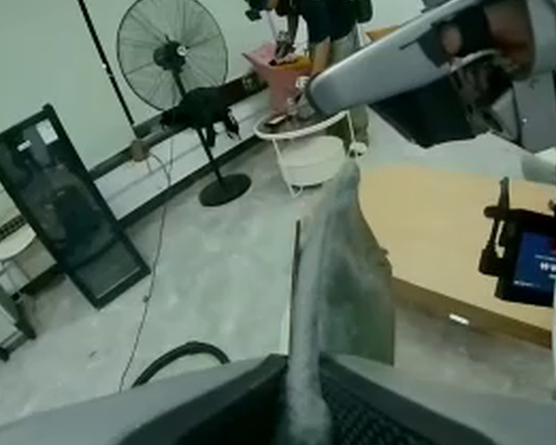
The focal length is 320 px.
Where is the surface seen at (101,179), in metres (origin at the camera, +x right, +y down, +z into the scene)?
(-1.448, -0.331, 2.440)

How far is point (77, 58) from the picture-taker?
206.8 centimetres

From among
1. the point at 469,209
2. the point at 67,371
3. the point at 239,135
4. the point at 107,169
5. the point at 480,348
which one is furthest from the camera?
the point at 239,135

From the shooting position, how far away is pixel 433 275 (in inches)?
27.86

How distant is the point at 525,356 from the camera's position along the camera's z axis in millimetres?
858

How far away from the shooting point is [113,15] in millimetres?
2127

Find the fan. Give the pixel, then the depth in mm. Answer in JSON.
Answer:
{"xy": [173, 52], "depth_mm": 1898}

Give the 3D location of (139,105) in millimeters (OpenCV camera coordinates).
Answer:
(-1183, -978, 2505)

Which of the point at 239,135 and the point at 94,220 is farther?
the point at 239,135

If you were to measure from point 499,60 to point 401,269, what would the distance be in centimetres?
66.6

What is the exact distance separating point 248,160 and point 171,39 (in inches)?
49.12

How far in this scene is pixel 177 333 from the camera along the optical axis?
56.70 inches

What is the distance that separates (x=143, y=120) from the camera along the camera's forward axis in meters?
2.572

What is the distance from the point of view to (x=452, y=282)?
0.671 m

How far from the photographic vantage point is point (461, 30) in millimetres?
133

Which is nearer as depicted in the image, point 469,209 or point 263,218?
point 469,209

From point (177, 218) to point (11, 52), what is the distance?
1745mm

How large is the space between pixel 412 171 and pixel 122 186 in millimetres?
2144
